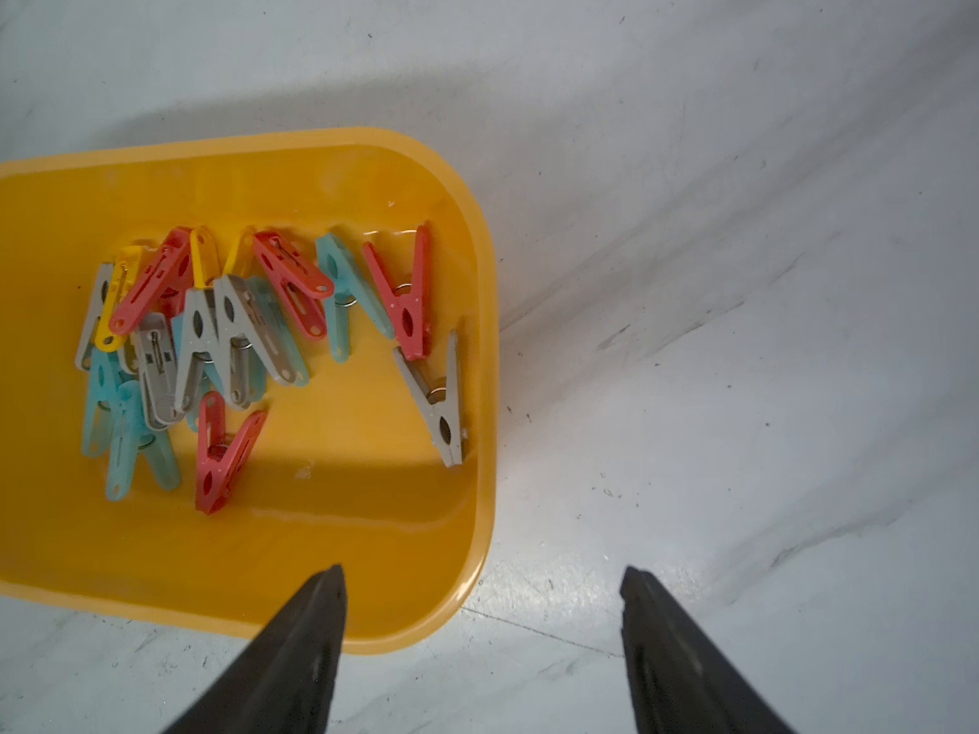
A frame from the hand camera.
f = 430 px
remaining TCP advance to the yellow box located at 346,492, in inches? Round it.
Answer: Around 4 in forward.
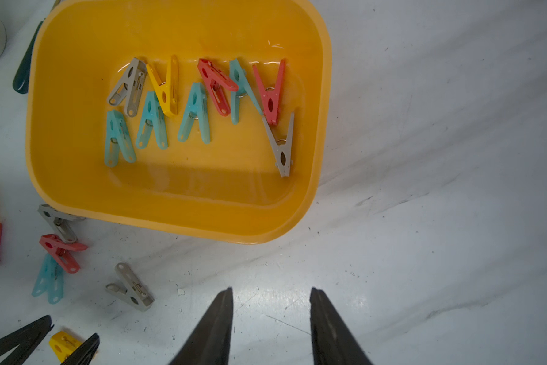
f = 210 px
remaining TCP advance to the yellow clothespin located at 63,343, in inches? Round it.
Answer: Around 3 in forward.
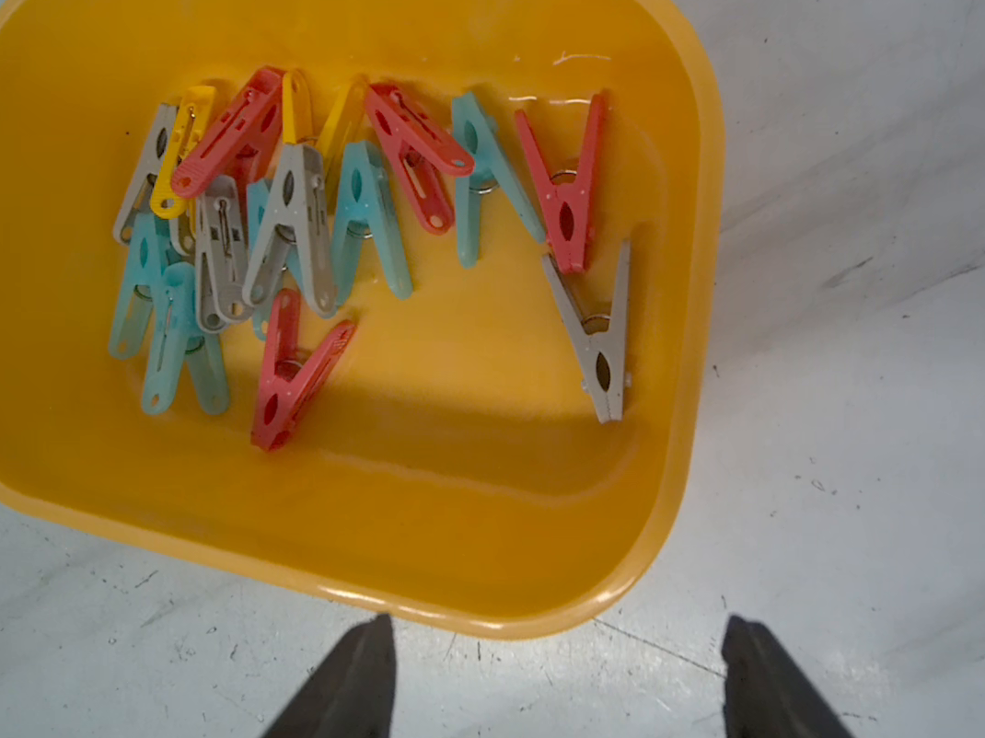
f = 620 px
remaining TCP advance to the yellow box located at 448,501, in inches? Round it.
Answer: Around 4 in forward.
